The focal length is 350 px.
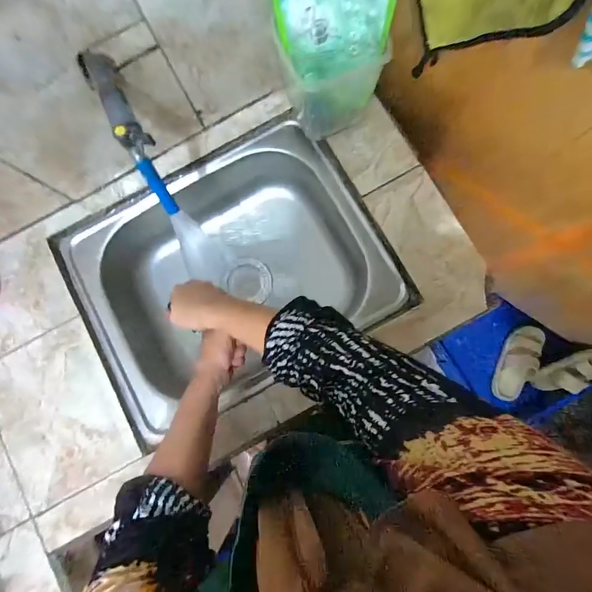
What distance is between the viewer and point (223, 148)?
599mm

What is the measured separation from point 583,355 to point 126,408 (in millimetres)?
1194

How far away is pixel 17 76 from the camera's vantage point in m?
0.377

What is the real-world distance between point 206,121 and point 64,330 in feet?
1.389

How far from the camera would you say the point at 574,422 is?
3.406ft

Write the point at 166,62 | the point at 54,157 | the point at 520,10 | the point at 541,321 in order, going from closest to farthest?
the point at 520,10
the point at 166,62
the point at 54,157
the point at 541,321

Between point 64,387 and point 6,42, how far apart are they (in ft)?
1.499

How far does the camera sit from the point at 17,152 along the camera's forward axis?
0.459 m

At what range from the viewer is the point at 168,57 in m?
0.438

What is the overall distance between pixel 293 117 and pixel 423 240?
30.5cm

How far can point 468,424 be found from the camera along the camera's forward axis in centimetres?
22.7

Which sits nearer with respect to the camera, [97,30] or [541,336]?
[97,30]

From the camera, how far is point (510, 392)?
1.143 metres

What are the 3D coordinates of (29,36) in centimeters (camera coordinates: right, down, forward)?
(-27.1, -26.3, 35.2)

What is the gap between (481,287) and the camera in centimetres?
52.3

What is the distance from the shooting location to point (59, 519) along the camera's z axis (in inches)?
20.34

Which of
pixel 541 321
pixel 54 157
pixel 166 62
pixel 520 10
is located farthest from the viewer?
pixel 541 321

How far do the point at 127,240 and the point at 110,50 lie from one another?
302 millimetres

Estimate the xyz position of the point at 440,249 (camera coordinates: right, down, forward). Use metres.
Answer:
(0.228, -0.073, 0.546)

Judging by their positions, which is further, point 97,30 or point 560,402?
point 560,402

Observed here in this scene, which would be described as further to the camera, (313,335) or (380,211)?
(380,211)

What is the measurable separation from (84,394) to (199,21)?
553 mm

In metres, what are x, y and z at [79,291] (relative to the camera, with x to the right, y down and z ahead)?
(-0.364, -0.008, 0.582)
